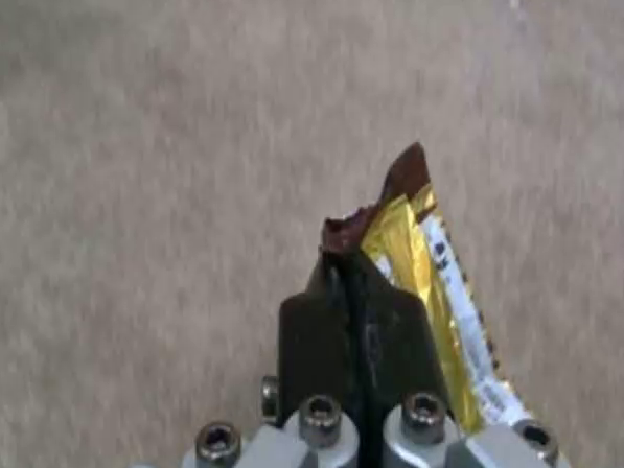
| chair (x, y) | not in the image |
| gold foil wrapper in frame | Y |
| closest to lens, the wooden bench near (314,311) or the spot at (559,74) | no wooden bench in this image |
